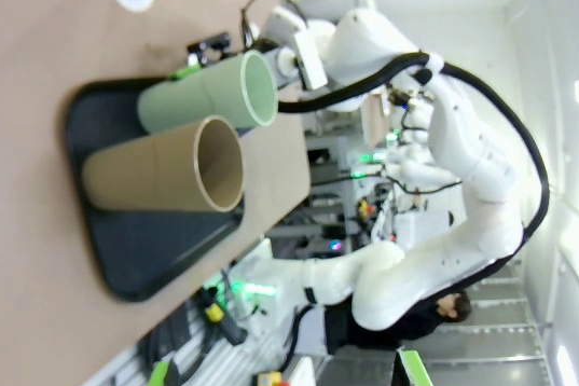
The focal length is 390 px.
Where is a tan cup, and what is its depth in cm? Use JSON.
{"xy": [188, 169], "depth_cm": 31.3}
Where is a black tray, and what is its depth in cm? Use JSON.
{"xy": [142, 248], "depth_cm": 47.5}
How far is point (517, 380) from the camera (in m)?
3.065
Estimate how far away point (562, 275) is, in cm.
329.1
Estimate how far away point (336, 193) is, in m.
2.215
